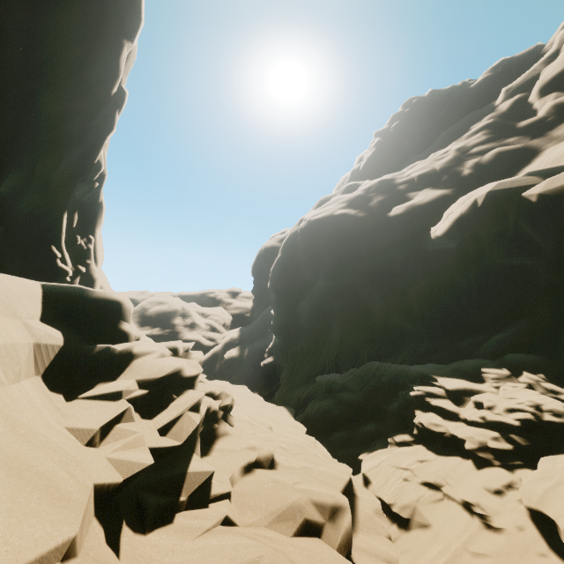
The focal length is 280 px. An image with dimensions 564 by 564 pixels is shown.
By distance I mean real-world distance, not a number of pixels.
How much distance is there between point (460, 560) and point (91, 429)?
37.7 ft

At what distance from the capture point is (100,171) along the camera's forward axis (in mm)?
16844

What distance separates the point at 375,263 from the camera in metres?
31.0

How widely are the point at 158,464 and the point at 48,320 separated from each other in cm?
290

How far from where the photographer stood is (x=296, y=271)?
47.2m

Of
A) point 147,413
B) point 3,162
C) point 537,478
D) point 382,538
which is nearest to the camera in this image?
point 147,413

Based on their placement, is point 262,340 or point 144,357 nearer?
point 144,357

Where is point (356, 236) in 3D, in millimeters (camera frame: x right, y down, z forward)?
(9259, -5643, 35062)

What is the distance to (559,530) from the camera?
25.4 ft

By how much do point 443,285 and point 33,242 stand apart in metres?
27.7

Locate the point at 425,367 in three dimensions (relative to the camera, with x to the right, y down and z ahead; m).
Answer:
(9.10, 5.46, 17.92)

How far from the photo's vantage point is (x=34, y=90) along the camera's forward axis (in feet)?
36.1

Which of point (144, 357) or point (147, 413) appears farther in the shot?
point (144, 357)

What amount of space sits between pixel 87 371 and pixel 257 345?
2542 inches

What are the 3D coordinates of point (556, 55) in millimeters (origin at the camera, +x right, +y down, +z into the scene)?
(32123, -26452, 33000)

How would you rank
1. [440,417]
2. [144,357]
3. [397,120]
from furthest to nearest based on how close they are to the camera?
[397,120] > [440,417] > [144,357]

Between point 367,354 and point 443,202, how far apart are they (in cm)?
1784

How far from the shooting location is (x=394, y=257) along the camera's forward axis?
99.0 ft

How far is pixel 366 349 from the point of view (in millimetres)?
29688

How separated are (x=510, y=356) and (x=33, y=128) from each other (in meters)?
25.6

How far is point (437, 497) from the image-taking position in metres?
11.1

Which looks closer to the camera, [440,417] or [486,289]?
[440,417]

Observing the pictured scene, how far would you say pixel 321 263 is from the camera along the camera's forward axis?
135 ft
